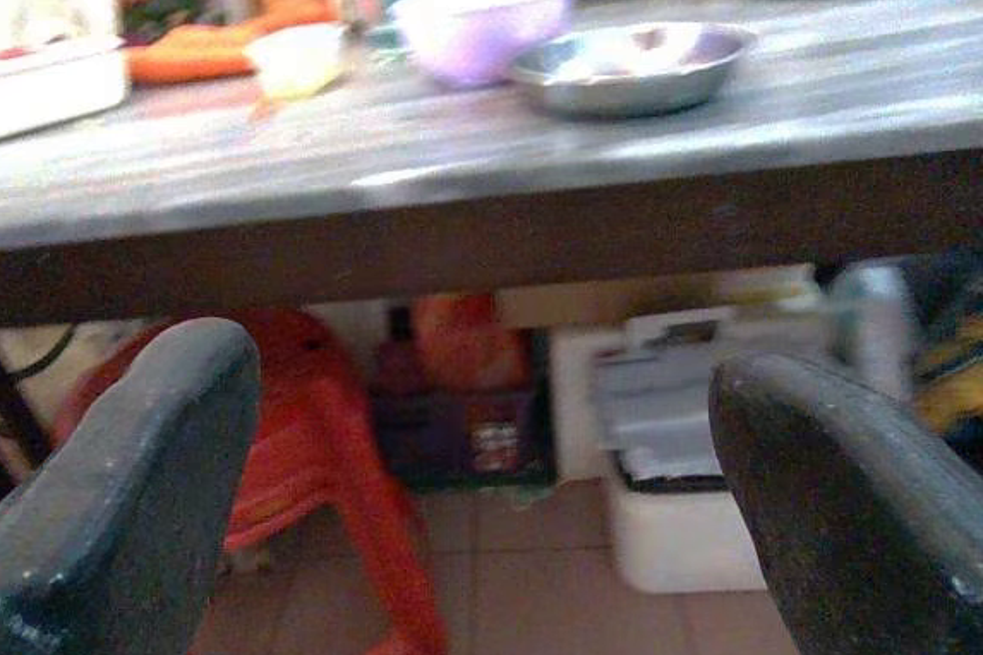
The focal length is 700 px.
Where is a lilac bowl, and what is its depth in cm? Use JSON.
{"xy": [470, 30], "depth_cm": 50.8}
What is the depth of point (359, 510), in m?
0.761
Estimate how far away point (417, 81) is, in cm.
59.9
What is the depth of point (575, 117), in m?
0.443
